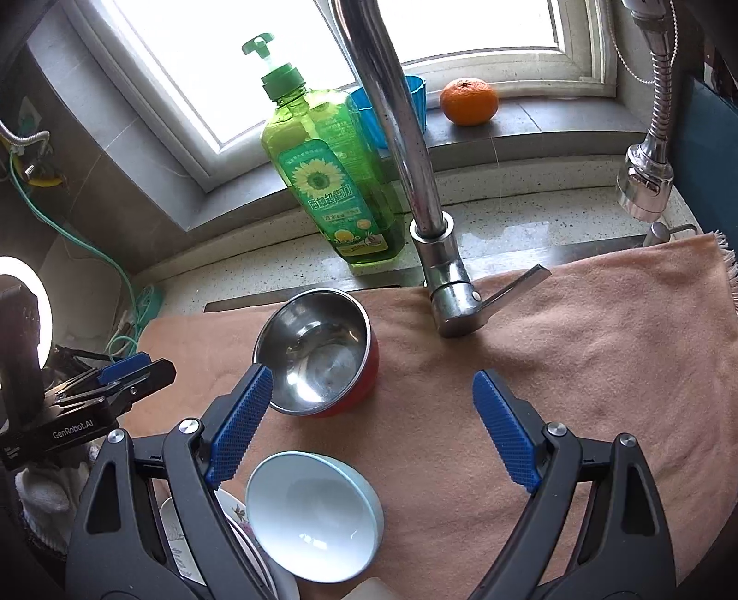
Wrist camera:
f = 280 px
> Depth reading at the steel bowl at (318, 353)?
~25.9 centimetres
> Which lies at the greater depth: the green soap bottle at (332, 176) or the peach towel at (577, 369)?
the green soap bottle
> Would you say the surface at (422, 398) sits under 9 centimetres away from the camera? (yes/no)
no
> Of the surface at (341, 266) and the surface at (170, 379), which one is farther from the camera?
the surface at (341, 266)
> Guess how far the surface at (172, 249) is from the lens.
~49.4 centimetres
